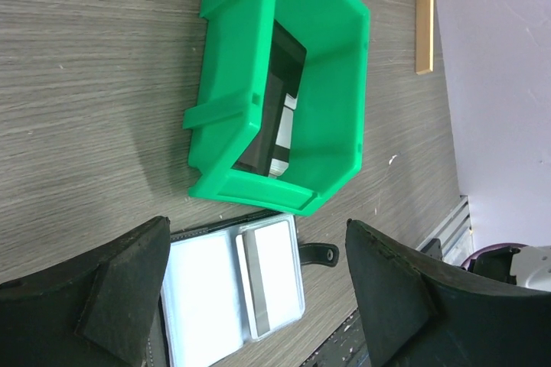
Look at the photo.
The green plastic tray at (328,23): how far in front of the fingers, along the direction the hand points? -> 20 centimetres.
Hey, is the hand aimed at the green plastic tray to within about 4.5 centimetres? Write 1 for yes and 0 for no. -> 0
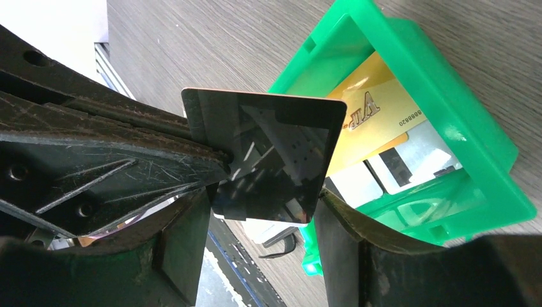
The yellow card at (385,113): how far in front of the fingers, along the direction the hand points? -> 6 centimetres.
